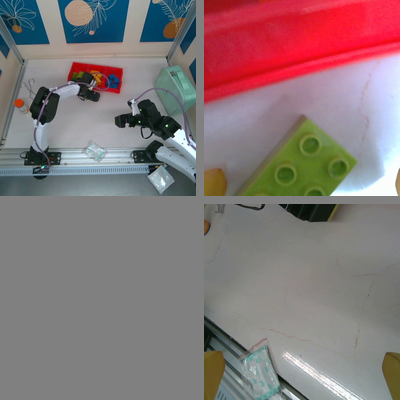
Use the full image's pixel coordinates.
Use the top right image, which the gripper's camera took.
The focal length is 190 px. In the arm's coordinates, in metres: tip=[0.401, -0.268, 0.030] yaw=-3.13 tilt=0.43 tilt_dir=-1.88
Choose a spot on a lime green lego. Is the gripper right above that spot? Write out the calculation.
Lime green lego: pixel (293, 182)
Going straight down, the gripper lands at: (310, 177)
Error right in the picture ≈ -0.009 m
Error up in the picture ≈ 0.004 m
Picture right, in the arm's axes = (cos(yaw), sin(yaw)) = (cos(-3.13), sin(-3.13)) = (-1.000, -0.012)
Picture up, in the arm's axes = (-sin(yaw), cos(yaw)) = (0.012, -1.000)
Move = error right × picture right + error up × picture up = -0.009 × (-1.000, -0.012) + 0.004 × (0.012, -1.000) = (0.009, -0.004) m
New position = tip + move = (0.401, -0.268) + (0.009, -0.004) = (0.410, -0.272) m
Distance to move = √(0.009² + (-0.004)²) = 0.010 m
Lined up (within 0.02 m)? 0.010 < 0.02, so yes
